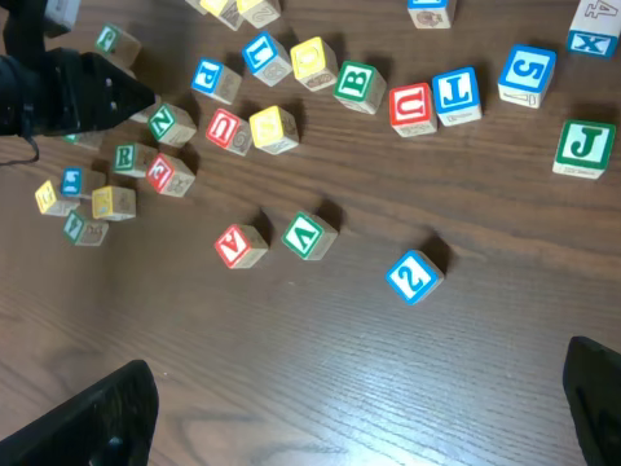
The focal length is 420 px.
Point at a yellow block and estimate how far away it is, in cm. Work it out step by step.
Location: (308, 52)
Endpoints: (292, 63), (324, 52)
Size in pixels = sqrt((324 - 292)^2 + (63 - 52)^2) = 34 px
Actual size ≈ 3.0 cm
Depth = focal length * actual size / size in pixels = 420 * 3.0 / 34 = 37.1 cm
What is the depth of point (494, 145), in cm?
31.9
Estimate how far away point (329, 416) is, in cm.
35.6
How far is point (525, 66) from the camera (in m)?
0.285
